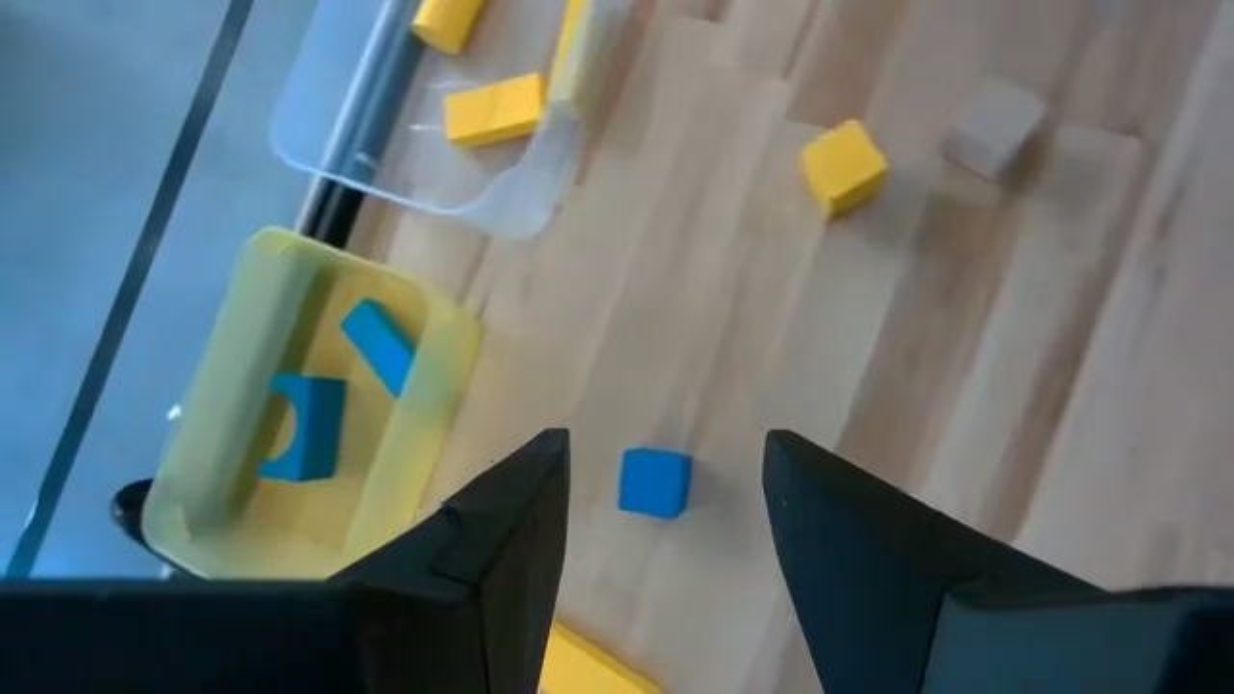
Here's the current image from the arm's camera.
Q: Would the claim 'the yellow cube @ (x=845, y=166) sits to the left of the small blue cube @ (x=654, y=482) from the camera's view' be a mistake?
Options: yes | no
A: yes
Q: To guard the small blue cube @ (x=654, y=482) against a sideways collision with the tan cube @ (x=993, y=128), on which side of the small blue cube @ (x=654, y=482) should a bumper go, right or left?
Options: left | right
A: right
